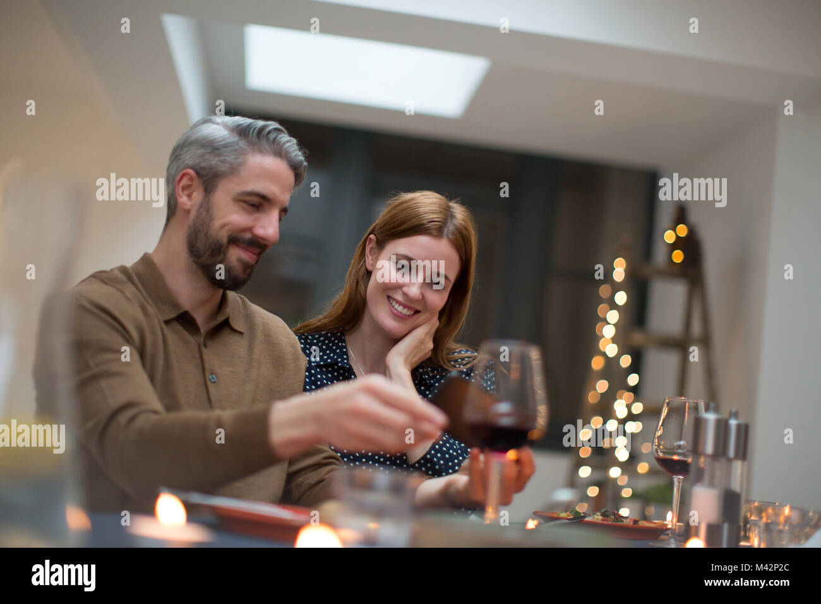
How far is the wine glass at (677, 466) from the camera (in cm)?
122.9
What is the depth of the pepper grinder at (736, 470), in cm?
93.0
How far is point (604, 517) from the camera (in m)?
1.282
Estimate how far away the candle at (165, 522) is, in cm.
76.0
